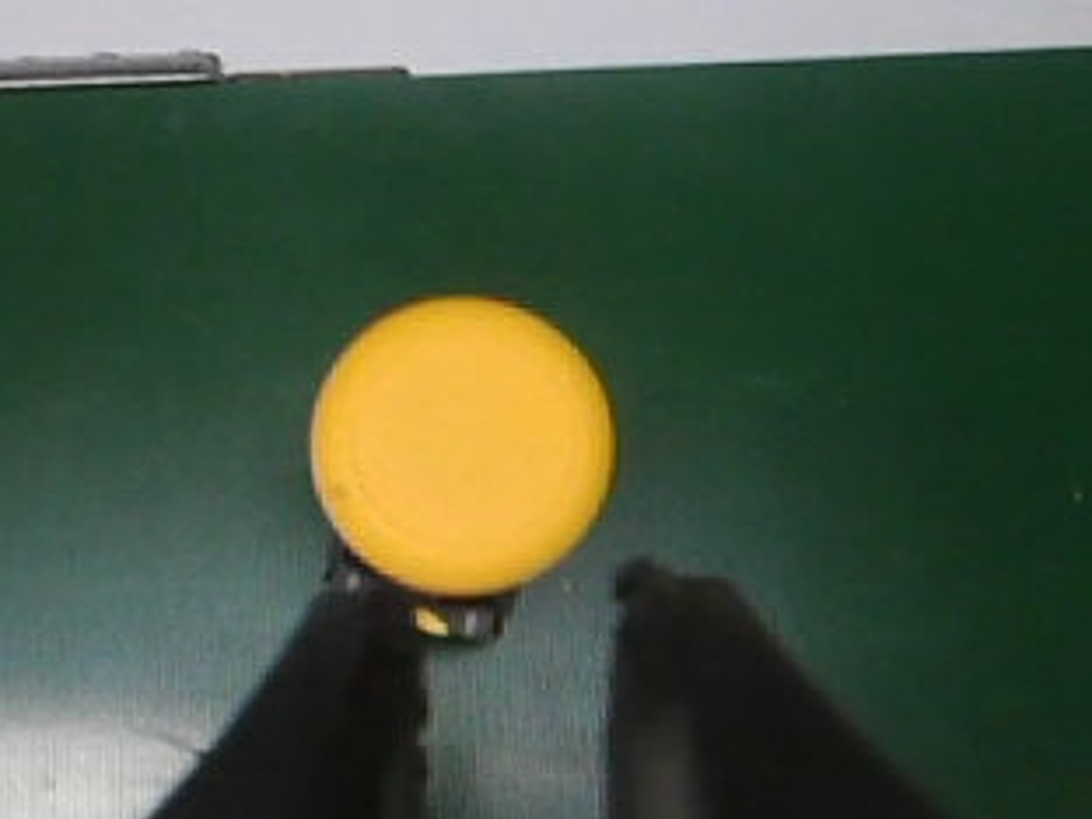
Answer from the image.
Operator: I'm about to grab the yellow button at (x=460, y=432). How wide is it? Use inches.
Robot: 1.7 in
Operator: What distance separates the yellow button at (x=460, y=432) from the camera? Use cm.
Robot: 23.9 cm
